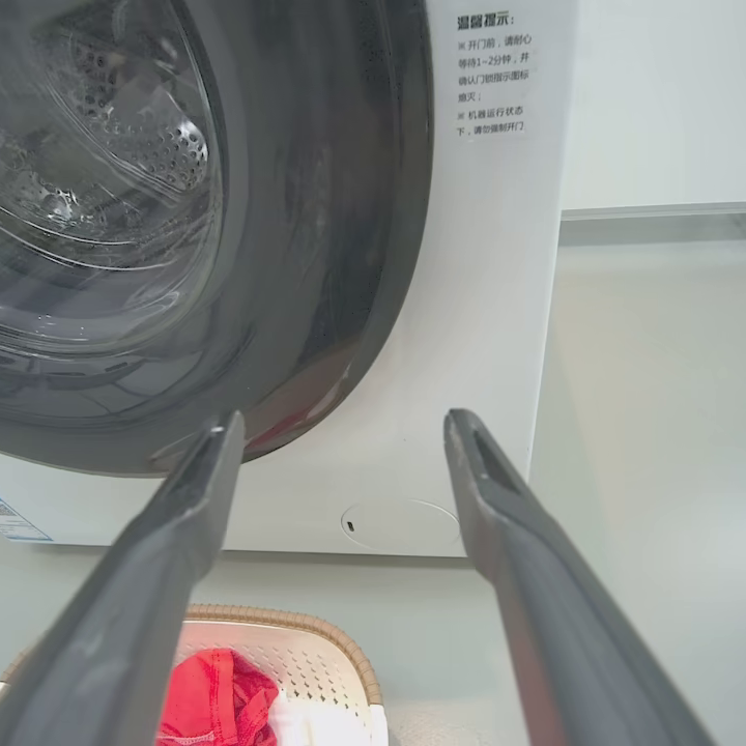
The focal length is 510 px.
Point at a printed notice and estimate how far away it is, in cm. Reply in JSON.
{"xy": [495, 39], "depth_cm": 21.3}
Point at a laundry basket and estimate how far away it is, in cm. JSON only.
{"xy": [302, 651], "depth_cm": 41.7}
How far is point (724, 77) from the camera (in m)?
0.696
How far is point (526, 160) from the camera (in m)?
0.247
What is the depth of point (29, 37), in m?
0.266
